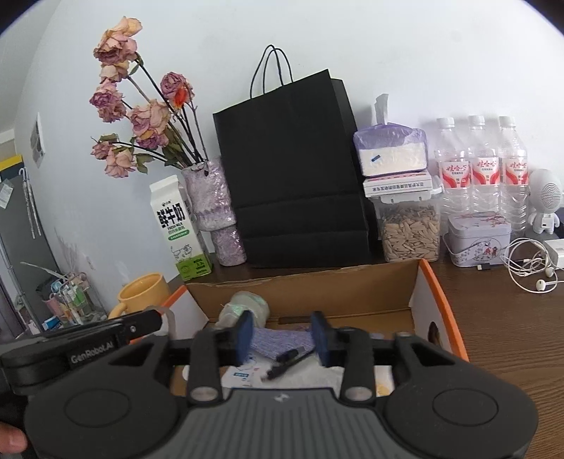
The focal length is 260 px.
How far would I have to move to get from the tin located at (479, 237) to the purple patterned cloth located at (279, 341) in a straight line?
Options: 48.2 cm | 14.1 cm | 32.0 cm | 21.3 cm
32.0 cm
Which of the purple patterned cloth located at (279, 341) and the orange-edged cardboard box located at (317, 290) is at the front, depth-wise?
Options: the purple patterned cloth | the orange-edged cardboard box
the purple patterned cloth
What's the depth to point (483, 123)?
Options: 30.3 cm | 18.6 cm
30.3 cm
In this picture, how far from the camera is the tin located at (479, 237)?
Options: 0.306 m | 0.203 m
0.306 m
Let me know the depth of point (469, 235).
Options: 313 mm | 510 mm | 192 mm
313 mm
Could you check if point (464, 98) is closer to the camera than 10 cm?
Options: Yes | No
No
